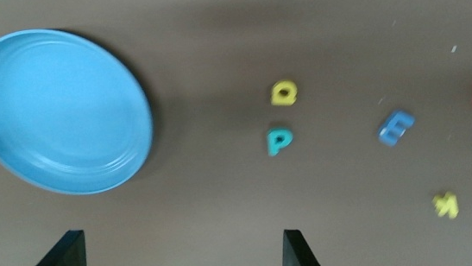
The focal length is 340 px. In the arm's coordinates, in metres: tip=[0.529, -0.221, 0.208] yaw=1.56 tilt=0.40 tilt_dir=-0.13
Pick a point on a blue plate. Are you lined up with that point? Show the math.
Blue plate: pixel (59, 110)
Spot straight below the gripper: (206, 76)
Error right in the picture ≈ -0.165 m
Error up in the picture ≈ -0.040 m
Picture right, in the arm's axes = (cos(yaw), sin(yaw)) = (cos(1.56), sin(1.56)) = (0.011, 1.000)
Picture up, in the arm's axes = (-sin(yaw), cos(yaw)) = (-1.000, 0.011)
Move = error right · picture right + error up · picture up = -0.165 · (0.011, 1.000) + (-0.040) · (-1.000, 0.011) = (0.038, -0.165) m
New position = tip + move = (0.529, -0.221) + (0.038, -0.165) = (0.567, -0.386) m
Length of the move = √(0.038² + (-0.165)²) = 0.169 m
Lined up (within 0.02 m)? 0.169 ≥ 0.02, so no
